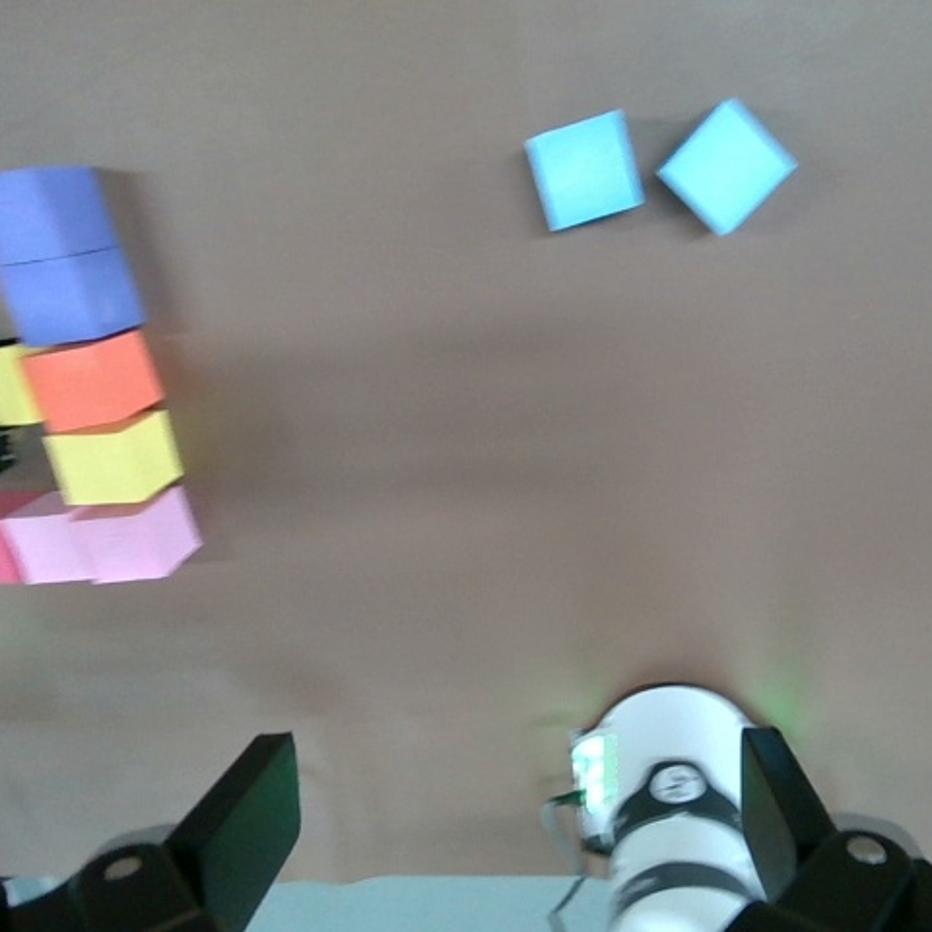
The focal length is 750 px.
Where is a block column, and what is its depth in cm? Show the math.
Position in the image: (82, 389)
Endpoints: (30, 168), (119, 579)
Size in the image = √((119 − 30)² + (579 − 168)²) = 421 px
Real size ≈ 32.1 cm
Depth = focal length × real size / size in the image = 750 × 32.1 / 421 = 57.2 cm
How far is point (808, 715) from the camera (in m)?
0.71
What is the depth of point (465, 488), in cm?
64.5
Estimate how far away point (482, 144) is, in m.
0.54
